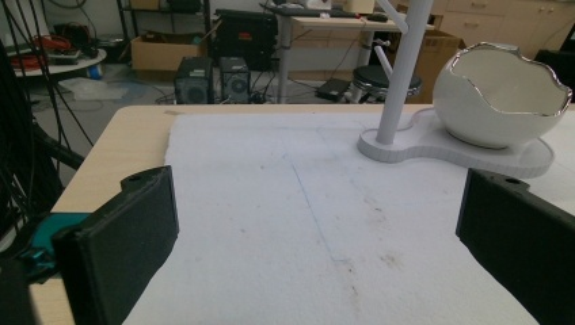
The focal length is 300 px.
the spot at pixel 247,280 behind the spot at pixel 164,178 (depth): 4.3 inches
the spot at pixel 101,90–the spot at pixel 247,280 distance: 100.1 inches
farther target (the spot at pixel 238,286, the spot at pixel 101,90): the spot at pixel 101,90
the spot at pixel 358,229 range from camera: 9.7 inches
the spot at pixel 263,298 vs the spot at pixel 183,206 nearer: the spot at pixel 263,298
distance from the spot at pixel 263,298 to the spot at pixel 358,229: 3.9 inches
